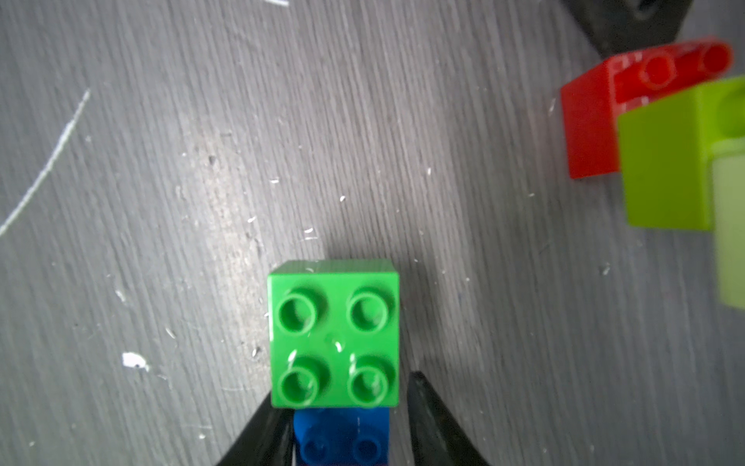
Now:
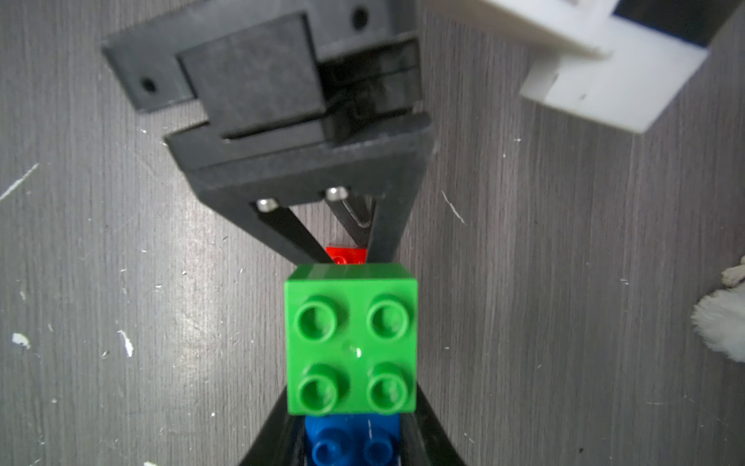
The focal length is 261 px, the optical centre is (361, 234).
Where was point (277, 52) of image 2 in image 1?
moved
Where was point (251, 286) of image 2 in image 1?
[451, 190]
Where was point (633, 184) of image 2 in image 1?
out of view
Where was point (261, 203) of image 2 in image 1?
moved
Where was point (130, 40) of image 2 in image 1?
moved
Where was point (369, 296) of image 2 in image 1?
moved
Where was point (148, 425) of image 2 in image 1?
hidden
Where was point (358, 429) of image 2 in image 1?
moved
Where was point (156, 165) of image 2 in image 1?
[262, 36]
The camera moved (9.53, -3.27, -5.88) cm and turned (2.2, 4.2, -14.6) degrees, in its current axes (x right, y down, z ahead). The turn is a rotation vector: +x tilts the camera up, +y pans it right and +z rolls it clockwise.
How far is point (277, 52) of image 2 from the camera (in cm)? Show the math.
In image 1: it moved, so can't triangulate
Depth by eye ≈ 5.2 cm
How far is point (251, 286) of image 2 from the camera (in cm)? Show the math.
In image 1: (451, 190)
Lens distortion: small
With the camera's turn undone = (451, 190) rotated by (-2.2, -4.2, 14.6) degrees = (437, 222)
Parallax in x = 437 - 251 = 186 px
Pixels from centre = 437 - 361 = 76 px
Depth = (focal length * move right - pixels from centre * move ahead) / parallax = (261 * 9.53 - 76 * (-5.88)) / 186 = (2487.33 - (-446.88)) / 186 = 2934.21 / 186 = 15.8 cm
